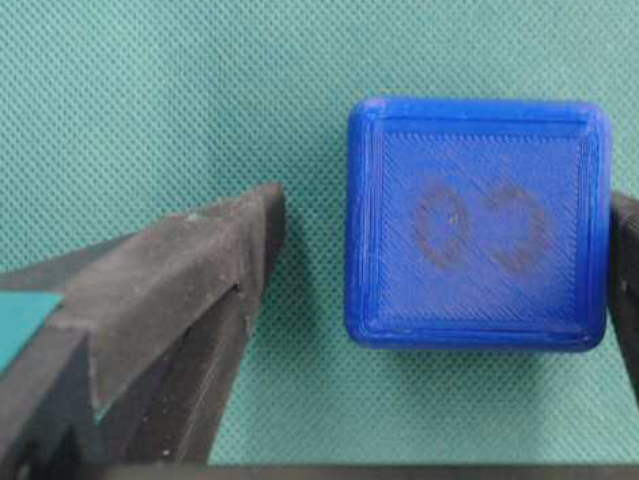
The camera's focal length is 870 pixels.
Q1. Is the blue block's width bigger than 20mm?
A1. Yes.

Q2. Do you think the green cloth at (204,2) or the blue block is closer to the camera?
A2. The blue block.

